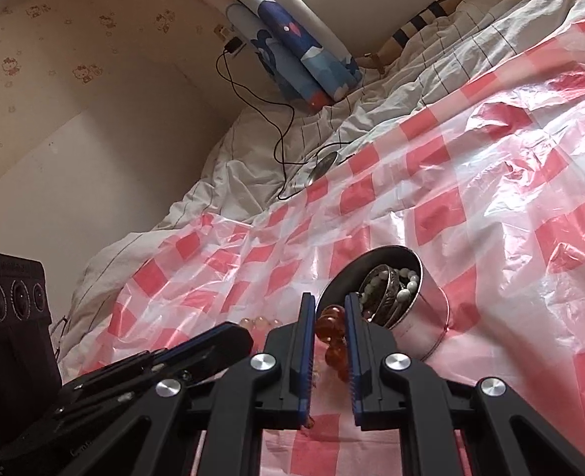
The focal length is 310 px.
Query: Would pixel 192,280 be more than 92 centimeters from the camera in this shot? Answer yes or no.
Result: No
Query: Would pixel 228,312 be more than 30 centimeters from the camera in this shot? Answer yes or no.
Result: Yes
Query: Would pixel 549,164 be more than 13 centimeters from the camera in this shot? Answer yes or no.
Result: Yes
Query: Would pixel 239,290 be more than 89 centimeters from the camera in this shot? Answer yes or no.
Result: No
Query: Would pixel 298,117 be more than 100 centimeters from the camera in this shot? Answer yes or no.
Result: No
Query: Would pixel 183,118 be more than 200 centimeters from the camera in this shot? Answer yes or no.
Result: No
